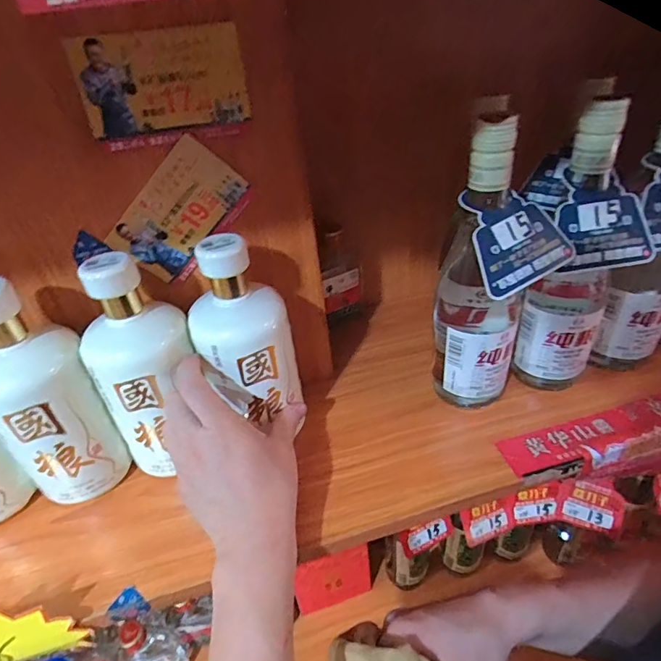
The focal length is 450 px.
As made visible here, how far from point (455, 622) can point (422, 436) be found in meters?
0.145

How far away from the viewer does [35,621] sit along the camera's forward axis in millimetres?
302

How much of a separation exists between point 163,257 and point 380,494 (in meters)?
0.266

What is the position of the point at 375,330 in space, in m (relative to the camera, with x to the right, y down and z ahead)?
(0.055, 0.000, 0.552)

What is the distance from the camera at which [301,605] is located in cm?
63.0

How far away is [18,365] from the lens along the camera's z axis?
0.326 meters

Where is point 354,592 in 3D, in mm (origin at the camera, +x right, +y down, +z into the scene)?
(34, 376, 645)

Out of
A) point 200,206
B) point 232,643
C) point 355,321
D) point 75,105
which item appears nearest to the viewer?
point 232,643

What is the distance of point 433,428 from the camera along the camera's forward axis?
42.4cm

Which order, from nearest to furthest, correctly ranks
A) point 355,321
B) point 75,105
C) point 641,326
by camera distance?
point 75,105, point 641,326, point 355,321

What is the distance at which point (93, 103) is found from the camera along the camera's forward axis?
30.4cm

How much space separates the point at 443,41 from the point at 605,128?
134 mm

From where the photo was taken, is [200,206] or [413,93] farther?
[413,93]

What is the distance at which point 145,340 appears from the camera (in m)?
0.341

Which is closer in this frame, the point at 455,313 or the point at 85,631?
the point at 85,631

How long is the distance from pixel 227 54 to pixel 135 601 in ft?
1.277

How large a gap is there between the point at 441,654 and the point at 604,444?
21.7cm

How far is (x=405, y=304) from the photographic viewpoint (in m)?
0.594

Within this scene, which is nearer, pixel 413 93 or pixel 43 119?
pixel 43 119

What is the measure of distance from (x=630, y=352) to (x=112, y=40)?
0.508 meters

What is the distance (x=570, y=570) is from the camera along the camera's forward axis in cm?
64.9

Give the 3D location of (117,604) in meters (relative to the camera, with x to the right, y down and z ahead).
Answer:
(-0.151, 0.195, 0.322)

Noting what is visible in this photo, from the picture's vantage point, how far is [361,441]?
0.423 meters
